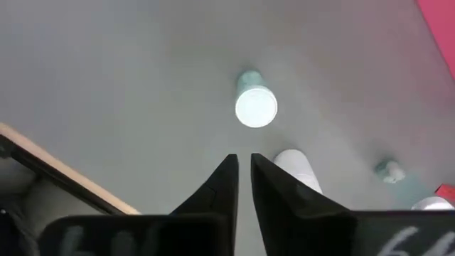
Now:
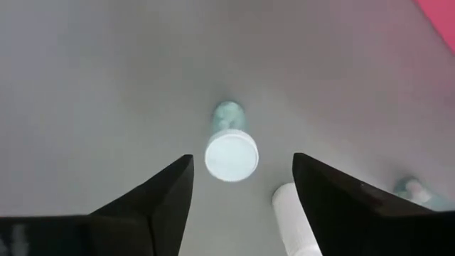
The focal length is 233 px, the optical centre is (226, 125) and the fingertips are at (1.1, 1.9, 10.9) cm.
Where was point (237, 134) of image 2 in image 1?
[263, 88]
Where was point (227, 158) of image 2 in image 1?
[252, 108]
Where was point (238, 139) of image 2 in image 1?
[263, 93]
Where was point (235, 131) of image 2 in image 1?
[261, 86]
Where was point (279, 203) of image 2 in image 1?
[282, 160]
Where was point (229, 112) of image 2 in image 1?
[252, 78]
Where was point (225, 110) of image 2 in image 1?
[248, 77]
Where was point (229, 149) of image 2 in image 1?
[255, 100]
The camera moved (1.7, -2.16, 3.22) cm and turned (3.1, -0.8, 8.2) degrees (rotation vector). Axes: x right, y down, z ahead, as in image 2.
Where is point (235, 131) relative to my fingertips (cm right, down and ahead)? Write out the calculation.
Same point in image 1: (261, 86)
Lens distortion: small
With the camera's turn undone = (261, 86) rotated by (-3.1, 0.8, -8.2) degrees = (259, 94)
Shift in y = 94 − 131 = -37 px
Pixels from centre = 94 − 125 = -31 px
Depth = (focal length × move down − pixels from centre × move ahead) / shift = (233 × (-2.16) − (-31) × 3.22) / (-37) = (-503.28 − (-99.82)) / (-37) = -403.46 / (-37) = 10.9 cm
Right of the camera = (x − centre x) × depth / focal length = (235 − 226) × 10.9 / 233 = 0.4 cm
Down from the camera = (y − centre y) × depth / focal length = (131 − 125) × 10.9 / 233 = 0.3 cm
Offset = (right, down, depth) − fingertips = (0.4, 0.3, 10.9) − (1.1, 1.9, 10.9) = (-0.7, -1.6, 0.0) cm
Between the fingers? maybe
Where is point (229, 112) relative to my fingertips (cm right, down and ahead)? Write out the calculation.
Same point in image 1: (252, 78)
Lens distortion: small
With the camera's turn undone = (252, 78) rotated by (-3.1, 0.8, -8.2) degrees = (249, 87)
Shift in y = 87 − 112 = -25 px
Pixels from centre = 87 − 125 = -38 px
Depth = (focal length × move down − pixels from centre × move ahead) / shift = (233 × (-2.16) − (-38) × 3.22) / (-25) = (-503.28 − (-122.36)) / (-25) = -380.92 / (-25) = 15.2 cm
Right of the camera = (x − centre x) × depth / focal length = (229 − 226) × 15.2 / 233 = 0.2 cm
Down from the camera = (y − centre y) × depth / focal length = (112 − 125) × 15.2 / 233 = -0.8 cm
Offset = (right, down, depth) − fingertips = (0.2, -0.8, 15.2) − (1.1, 1.9, 10.9) = (-0.9, -2.7, 4.3) cm
Between the fingers? no
